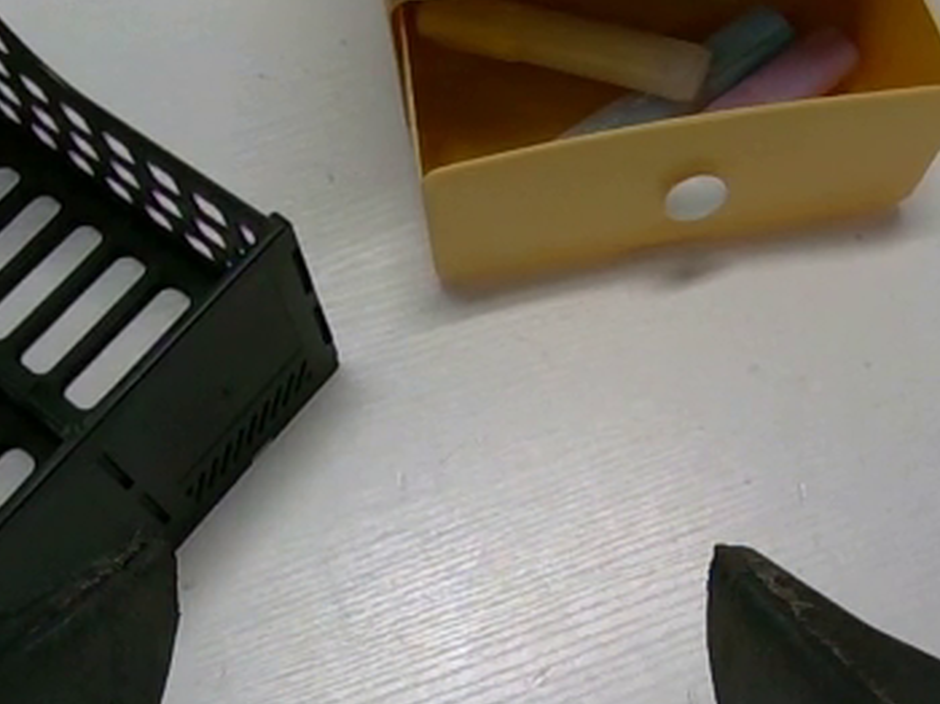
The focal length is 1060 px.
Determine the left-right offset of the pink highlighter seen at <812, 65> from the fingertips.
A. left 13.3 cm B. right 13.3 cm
B
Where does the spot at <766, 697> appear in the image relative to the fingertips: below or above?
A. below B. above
A
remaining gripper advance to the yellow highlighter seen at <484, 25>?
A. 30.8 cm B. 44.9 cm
A
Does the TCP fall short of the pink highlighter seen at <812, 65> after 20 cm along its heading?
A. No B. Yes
B
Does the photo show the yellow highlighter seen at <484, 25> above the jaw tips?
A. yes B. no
A
